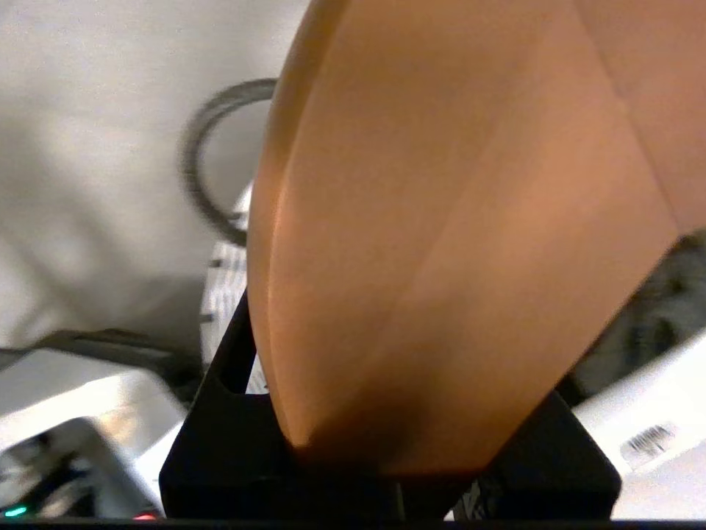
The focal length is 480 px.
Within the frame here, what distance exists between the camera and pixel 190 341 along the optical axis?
0.715 metres

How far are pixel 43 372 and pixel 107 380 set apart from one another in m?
0.083

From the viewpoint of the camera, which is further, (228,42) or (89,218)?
(89,218)

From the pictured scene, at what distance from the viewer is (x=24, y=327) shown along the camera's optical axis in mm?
784

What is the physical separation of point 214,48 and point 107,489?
0.553 metres

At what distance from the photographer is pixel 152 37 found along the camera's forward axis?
2.121 feet

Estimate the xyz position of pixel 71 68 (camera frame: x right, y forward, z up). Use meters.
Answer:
(-0.417, 0.678, 0.291)

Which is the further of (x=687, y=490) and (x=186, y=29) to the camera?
(x=186, y=29)

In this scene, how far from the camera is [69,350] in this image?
1.577 ft

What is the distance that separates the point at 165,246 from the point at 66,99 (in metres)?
0.269

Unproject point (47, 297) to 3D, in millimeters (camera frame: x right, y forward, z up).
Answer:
(-511, 763, -55)

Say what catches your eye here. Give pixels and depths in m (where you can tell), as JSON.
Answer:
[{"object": "brown wooden hanger", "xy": [434, 244]}, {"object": "basket", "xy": [225, 288], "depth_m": 0.356}]

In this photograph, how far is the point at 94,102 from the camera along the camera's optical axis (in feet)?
2.246

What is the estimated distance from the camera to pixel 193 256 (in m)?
0.692

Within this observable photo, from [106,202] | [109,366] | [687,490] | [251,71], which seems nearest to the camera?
[687,490]

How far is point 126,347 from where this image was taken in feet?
1.633

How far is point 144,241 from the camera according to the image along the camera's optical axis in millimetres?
708

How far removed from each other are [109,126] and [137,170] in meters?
0.077
